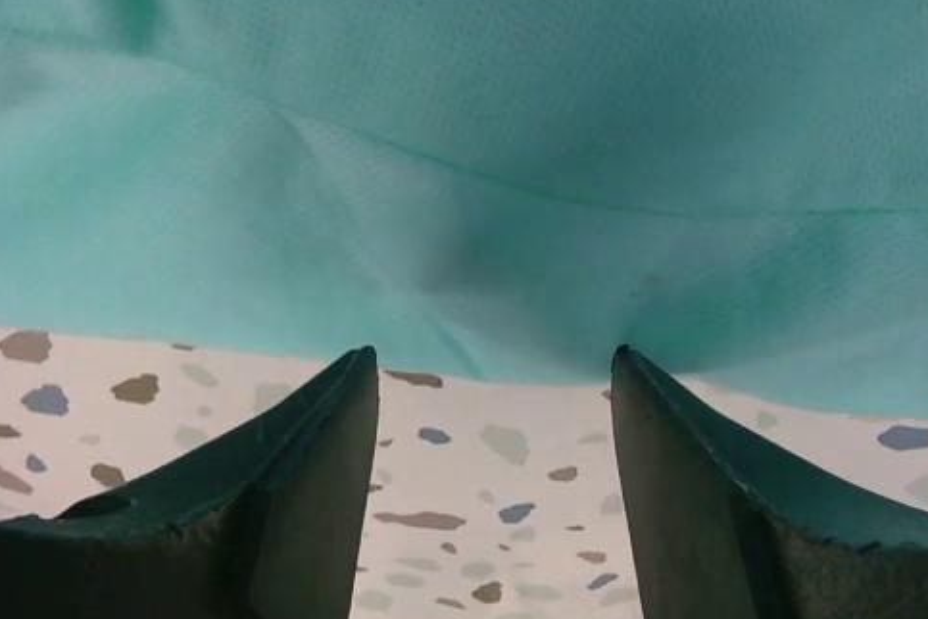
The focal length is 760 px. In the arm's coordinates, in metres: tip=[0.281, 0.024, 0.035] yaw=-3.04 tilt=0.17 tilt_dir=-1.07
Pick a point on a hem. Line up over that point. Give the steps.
Hem: at (504, 218)
Where the gripper would land: (500, 291)
Error right in the image ≈ 0.001 m
Error up in the image ≈ 0.021 m
Image right, in the arm's axes = (cos(yaw), sin(yaw)) = (cos(-3.04), sin(-3.04)) = (-0.995, -0.101)
Image up, in the arm's axes = (-sin(yaw), cos(yaw)) = (0.101, -0.995)
Move = error right × image right + error up × image up = 0.001 × (-0.995, -0.101) + 0.021 × (0.101, -0.995) = (0.001, -0.021) m
New position = tip + move = (0.281, 0.024) + (0.001, -0.021) = (0.282, 0.003) m
Length of the move = √(0.001² + (-0.021)²) = 0.021 m
Lined up before moving (within 0.02 m)? 0.021 ≥ 0.02, so no
